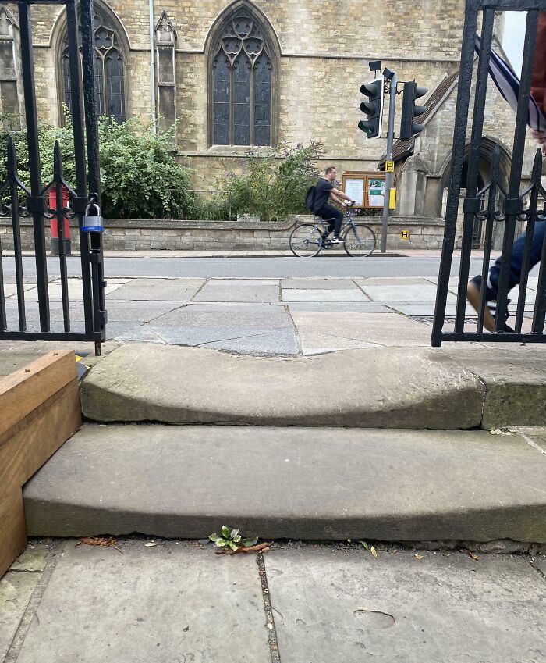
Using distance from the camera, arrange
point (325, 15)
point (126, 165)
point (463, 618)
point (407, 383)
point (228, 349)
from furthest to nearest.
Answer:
point (325, 15) → point (126, 165) → point (228, 349) → point (407, 383) → point (463, 618)

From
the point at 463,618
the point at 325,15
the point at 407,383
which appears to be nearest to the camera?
the point at 463,618

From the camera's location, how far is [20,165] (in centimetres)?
1525

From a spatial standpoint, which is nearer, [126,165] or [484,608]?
[484,608]

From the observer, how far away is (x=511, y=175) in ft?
8.08

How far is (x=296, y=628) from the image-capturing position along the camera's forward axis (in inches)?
53.5

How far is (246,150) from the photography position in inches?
809

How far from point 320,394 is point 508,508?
842 millimetres

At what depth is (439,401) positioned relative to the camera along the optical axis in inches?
85.4

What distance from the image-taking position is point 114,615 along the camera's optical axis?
1.39 metres

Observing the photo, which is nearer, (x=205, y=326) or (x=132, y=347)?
(x=132, y=347)

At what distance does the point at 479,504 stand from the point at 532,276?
684 centimetres

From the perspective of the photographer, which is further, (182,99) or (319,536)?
(182,99)

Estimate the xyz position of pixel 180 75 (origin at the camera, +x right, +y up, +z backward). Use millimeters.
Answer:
(-3632, 10053, -20172)

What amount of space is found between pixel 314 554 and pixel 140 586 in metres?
0.55

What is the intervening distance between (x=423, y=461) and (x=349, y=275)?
6365mm

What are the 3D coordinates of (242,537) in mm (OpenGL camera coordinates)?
(-102, -684, -1705)

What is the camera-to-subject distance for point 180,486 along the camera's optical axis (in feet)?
5.85

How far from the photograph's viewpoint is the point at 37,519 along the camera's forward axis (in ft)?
5.65

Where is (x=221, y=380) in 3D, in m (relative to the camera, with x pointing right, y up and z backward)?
(-0.23, -0.22, -2.34)

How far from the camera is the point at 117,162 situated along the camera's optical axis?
14.7m

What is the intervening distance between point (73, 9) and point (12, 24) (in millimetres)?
21051

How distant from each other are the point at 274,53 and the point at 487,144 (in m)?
9.19
